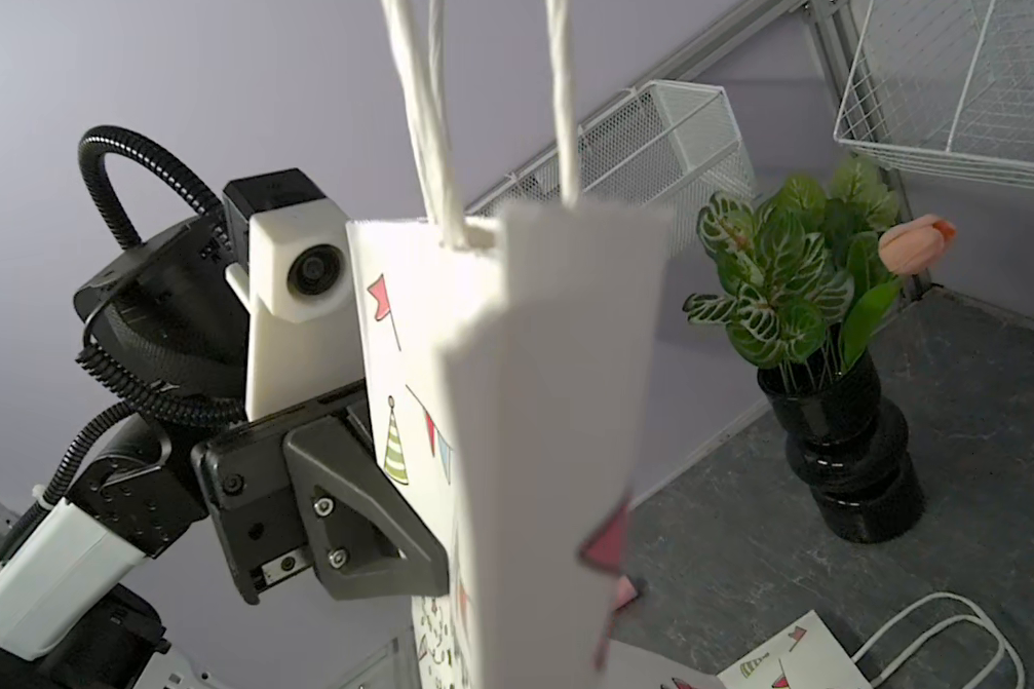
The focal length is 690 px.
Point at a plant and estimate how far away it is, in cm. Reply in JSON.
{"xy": [795, 253], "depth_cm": 52.3}
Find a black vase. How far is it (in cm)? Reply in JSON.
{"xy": [843, 424], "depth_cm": 58.0}
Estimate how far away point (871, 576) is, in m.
0.617
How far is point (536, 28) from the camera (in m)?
0.685
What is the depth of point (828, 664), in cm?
56.6
